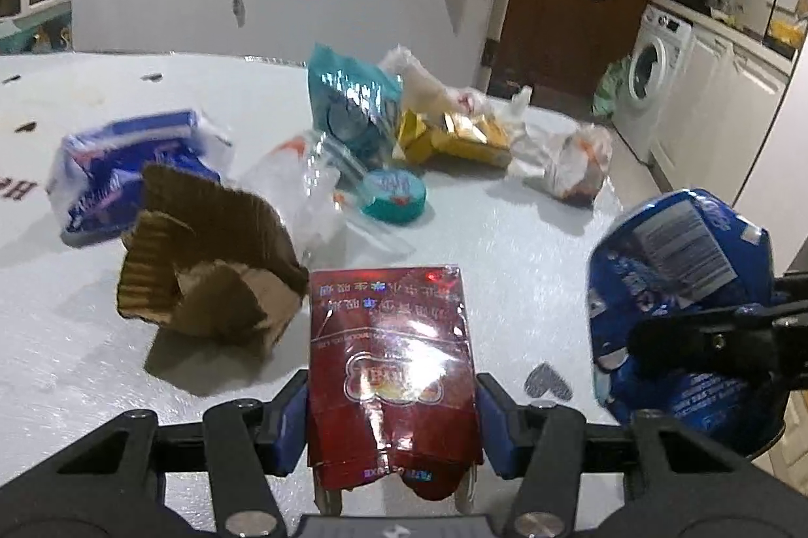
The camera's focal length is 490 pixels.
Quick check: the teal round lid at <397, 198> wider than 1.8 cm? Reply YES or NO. YES
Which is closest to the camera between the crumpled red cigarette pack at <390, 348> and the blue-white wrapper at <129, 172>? The crumpled red cigarette pack
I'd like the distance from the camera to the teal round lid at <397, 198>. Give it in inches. Approximately 13.2 in
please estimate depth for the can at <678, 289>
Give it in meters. Approximately 0.162 m
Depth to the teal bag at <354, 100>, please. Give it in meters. Approximately 0.343 m
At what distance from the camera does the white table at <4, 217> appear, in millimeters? Approximately 288 mm
